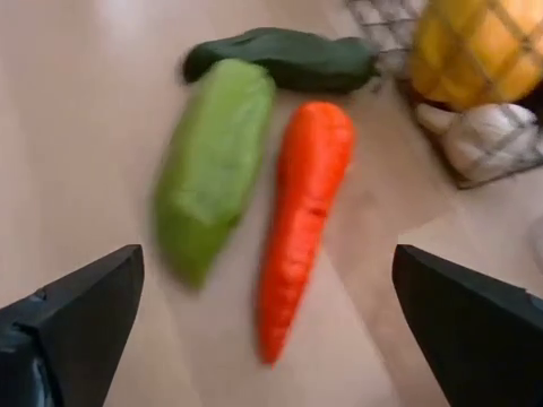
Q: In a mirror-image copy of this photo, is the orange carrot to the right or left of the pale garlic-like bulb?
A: right
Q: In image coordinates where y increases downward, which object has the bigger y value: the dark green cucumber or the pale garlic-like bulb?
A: the pale garlic-like bulb
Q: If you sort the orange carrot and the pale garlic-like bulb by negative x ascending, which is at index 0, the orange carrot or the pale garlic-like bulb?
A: the pale garlic-like bulb
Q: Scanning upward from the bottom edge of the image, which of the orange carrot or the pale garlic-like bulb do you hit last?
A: the pale garlic-like bulb
